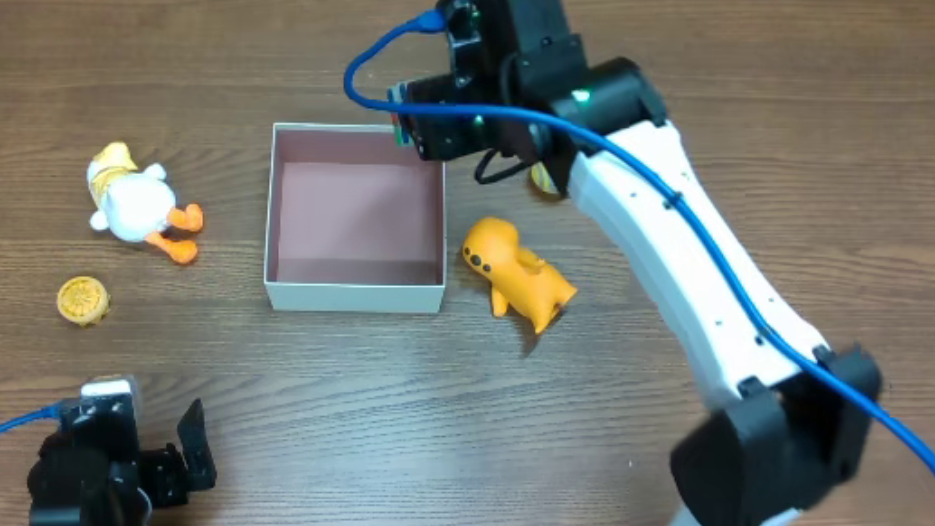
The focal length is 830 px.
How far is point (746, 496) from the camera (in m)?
0.452
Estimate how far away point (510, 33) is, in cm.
57.6
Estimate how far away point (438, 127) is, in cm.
68.0
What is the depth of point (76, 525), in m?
0.568
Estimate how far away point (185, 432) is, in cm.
72.3
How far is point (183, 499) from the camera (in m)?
0.727
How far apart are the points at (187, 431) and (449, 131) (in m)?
0.344
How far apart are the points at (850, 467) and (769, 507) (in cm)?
5.8
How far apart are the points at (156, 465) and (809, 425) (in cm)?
50.5
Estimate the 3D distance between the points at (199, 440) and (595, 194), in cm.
41.2
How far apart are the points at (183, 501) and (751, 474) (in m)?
0.484
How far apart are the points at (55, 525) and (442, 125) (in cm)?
41.8
